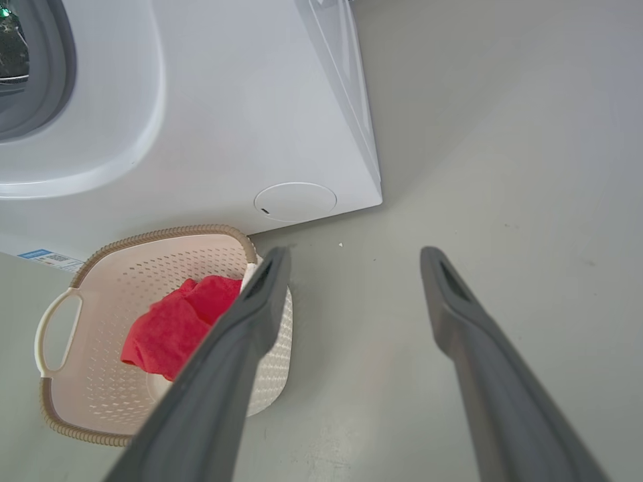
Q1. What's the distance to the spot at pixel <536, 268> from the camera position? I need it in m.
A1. 0.409m

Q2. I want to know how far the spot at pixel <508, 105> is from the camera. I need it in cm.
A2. 51.3cm

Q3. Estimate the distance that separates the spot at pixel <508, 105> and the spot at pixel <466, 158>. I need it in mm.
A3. 122mm

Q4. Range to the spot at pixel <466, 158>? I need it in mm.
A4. 505mm

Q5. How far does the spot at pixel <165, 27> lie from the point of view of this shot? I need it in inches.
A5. 9.5in

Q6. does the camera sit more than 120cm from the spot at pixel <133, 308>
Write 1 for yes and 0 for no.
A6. 0

